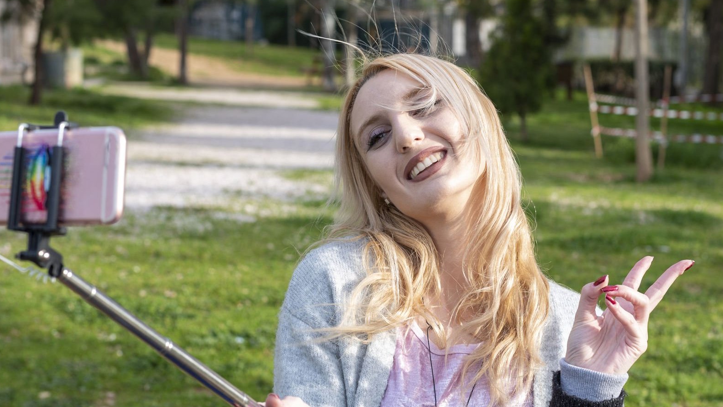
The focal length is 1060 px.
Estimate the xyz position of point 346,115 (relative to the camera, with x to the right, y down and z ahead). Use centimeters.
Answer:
(-3, -18, 220)

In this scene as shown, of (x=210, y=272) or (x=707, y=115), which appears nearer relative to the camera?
(x=210, y=272)

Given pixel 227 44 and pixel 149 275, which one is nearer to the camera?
pixel 149 275

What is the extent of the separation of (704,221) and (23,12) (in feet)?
54.5

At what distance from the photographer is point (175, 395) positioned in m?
5.54

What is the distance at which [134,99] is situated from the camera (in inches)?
1093

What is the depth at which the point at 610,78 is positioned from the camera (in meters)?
34.6

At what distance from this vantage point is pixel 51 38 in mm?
21931

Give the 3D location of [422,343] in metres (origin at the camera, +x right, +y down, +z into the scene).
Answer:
(0.12, 0.28, 2.07)

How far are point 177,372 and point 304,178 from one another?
8.61m

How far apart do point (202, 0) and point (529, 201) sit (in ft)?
234

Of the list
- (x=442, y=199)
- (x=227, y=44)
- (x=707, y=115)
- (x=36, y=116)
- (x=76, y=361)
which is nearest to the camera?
(x=442, y=199)

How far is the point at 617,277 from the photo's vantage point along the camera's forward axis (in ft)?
26.8

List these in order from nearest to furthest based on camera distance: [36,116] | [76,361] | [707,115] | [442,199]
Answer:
[442,199]
[76,361]
[36,116]
[707,115]

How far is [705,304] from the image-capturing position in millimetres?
7530

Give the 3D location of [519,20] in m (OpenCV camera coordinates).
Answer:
(2.99, -3.46, 19.94)

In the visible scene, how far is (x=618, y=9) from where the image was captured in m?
33.2

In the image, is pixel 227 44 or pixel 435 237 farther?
pixel 227 44

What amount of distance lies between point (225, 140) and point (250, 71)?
28294 millimetres

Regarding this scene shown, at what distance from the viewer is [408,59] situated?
6.89 feet

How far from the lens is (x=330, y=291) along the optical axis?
2.04m

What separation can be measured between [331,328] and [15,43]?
33.4 m

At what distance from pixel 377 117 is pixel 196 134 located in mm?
18780
